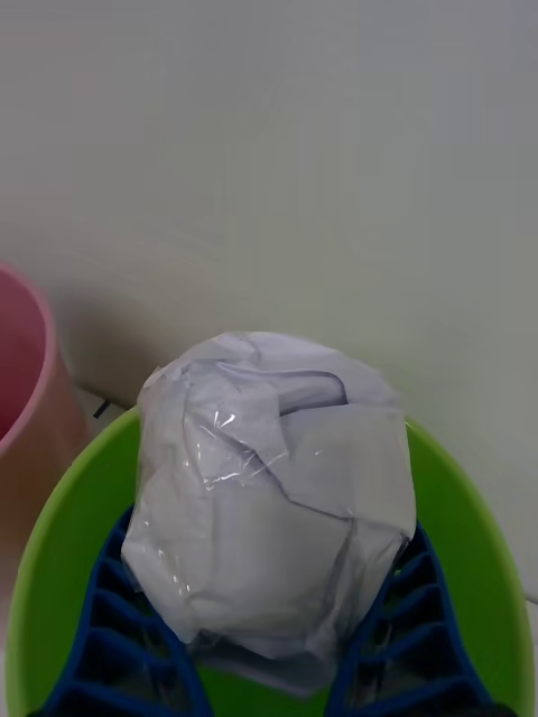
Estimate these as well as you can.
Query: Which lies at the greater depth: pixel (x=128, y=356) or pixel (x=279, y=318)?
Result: Pixel (x=128, y=356).
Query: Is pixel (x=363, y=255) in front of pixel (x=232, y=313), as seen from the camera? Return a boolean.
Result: True
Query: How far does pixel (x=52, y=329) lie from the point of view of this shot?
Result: 20.5 cm.
